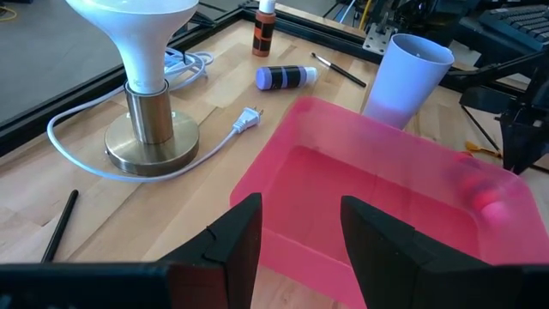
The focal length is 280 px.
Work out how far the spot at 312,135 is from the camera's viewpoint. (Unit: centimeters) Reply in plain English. The spot at 312,135 is at a depth of 34.8 cm.
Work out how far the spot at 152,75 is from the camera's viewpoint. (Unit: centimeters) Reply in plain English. The spot at 152,75 is at a depth of 24.7 cm.
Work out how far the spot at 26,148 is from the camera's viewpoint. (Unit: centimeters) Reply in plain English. The spot at 26,148 is at a depth of 28.3 cm.
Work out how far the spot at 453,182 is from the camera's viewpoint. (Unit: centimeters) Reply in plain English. The spot at 453,182 is at a depth of 31.8 cm.
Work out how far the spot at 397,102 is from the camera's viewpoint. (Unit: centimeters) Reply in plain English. The spot at 397,102 is at a depth of 35.9 cm.
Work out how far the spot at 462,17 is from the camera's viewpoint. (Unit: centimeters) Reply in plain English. The spot at 462,17 is at a depth of 74.2 cm.
